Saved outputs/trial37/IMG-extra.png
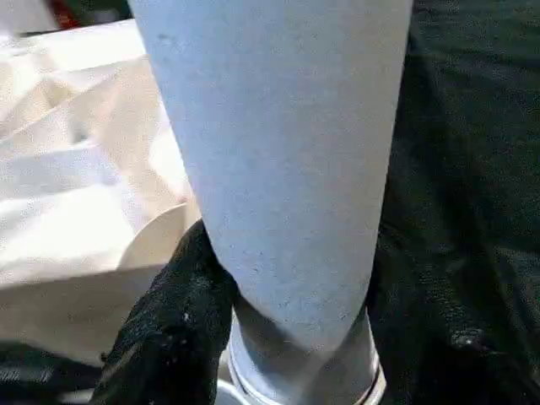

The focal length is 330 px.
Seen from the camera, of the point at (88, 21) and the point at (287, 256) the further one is the point at (88, 21).
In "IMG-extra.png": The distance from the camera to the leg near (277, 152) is 5 cm.
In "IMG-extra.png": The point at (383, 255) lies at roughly 8 cm from the camera.
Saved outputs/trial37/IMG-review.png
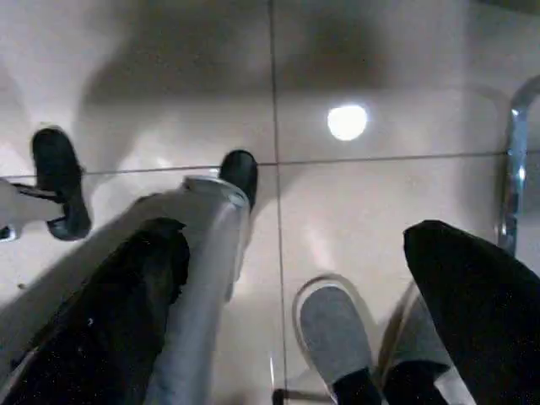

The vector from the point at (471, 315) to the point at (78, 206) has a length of 50 cm.
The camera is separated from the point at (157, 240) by 8 cm.
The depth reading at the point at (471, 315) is 7 cm.
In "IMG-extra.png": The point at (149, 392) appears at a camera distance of 5 cm.
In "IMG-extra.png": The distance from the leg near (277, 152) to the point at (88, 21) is 75 cm.
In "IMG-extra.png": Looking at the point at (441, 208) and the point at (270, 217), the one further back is the point at (441, 208).
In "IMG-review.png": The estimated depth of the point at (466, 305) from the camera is 7 cm.
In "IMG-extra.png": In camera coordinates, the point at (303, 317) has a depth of 8 cm.
